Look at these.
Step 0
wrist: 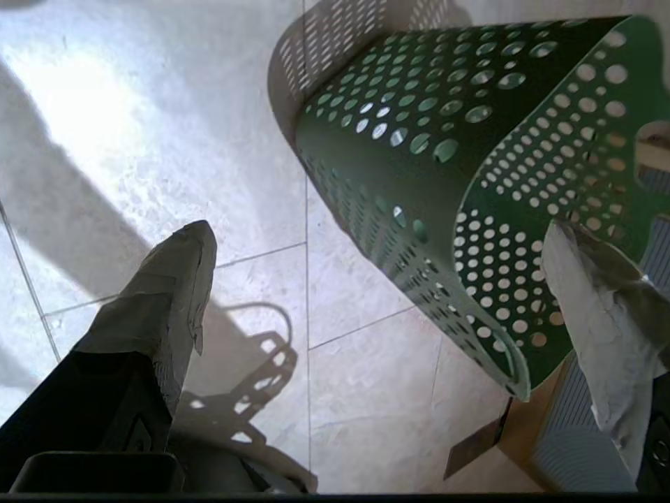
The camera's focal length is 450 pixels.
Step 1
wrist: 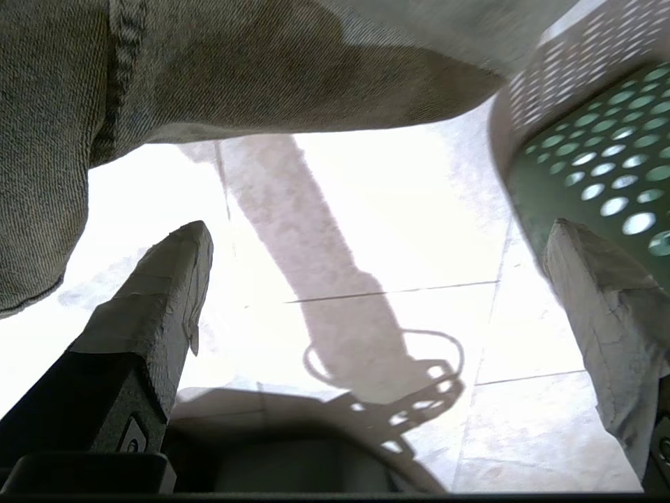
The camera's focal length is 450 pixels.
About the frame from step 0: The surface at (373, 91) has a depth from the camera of 47 cm.
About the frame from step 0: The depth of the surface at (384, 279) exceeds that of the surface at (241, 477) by 11 cm.
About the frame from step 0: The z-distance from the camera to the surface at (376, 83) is 48 cm.
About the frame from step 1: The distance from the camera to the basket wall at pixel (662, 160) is 33 cm.
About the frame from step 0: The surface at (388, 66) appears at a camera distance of 49 cm.
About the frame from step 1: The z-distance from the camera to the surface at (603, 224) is 33 cm.
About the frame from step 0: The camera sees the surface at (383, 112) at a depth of 43 cm.
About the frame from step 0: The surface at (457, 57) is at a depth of 42 cm.
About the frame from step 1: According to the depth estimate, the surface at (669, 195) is 30 cm from the camera.
